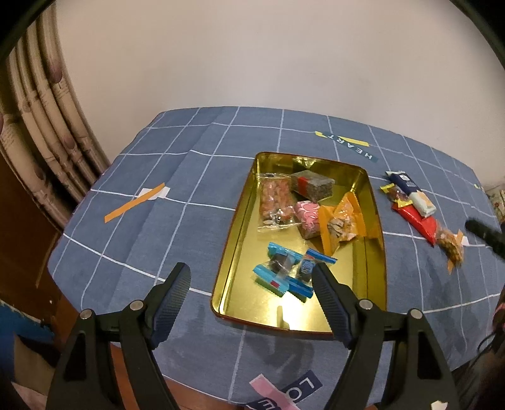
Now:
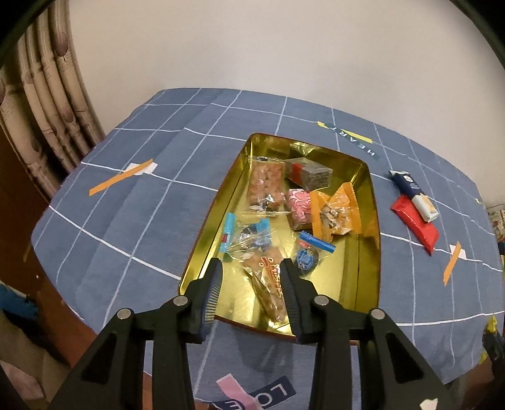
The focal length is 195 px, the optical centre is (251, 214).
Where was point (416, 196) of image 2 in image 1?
[412, 194]
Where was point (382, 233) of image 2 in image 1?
[385, 233]
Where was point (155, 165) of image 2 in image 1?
[168, 188]
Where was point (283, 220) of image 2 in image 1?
[295, 231]
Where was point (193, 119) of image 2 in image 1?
[197, 140]
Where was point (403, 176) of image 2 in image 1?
[399, 175]
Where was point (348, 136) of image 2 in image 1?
[345, 143]
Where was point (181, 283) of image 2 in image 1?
[212, 299]
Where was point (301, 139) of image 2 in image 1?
[303, 153]
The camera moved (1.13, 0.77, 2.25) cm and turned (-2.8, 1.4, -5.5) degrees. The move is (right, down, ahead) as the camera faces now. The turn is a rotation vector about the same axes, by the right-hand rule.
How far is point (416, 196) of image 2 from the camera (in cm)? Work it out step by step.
Same point in image 1: (412, 194)
Lens distortion: too large to triangulate
Depth by eye ≈ 24.2 cm
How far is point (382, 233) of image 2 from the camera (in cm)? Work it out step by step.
Same point in image 1: (385, 233)
Lens distortion: too large to triangulate
Depth by eye ≈ 23.3 cm
